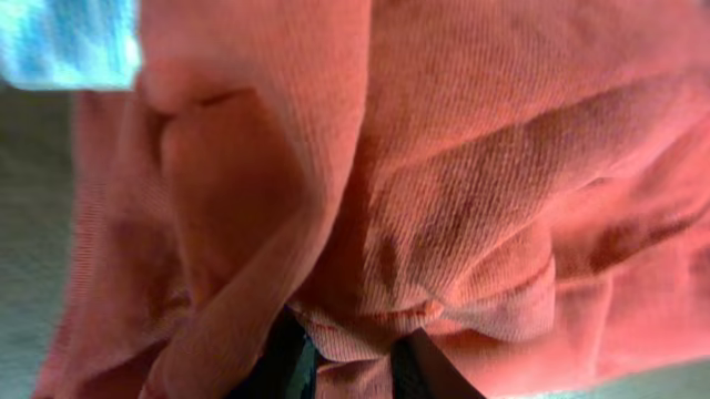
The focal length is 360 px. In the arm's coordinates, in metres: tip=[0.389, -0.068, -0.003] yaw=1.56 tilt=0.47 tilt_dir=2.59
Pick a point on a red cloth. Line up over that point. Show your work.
Red cloth: pixel (401, 165)
Going straight down, the gripper lands at: (352, 327)
Error right in the image ≈ 0.005 m
Error up in the image ≈ 0.042 m
Image right, in the arm's axes = (cos(yaw), sin(yaw)) = (cos(1.56), sin(1.56)) = (0.011, 1.000)
Image up, in the arm's axes = (-sin(yaw), cos(yaw)) = (-1.000, 0.011)
Move = error right * image right + error up * image up = 0.005 * (0.011, 1.000) + 0.042 * (-1.000, 0.011) = (-0.042, 0.005) m
New position = tip + move = (0.389, -0.068) + (-0.042, 0.005) = (0.347, -0.063) m
Length of the move = sqrt((-0.042)^2 + 0.005^2) = 0.042 m
Lined up before the move (within 0.02 m)? 0.042 >= 0.02, so no
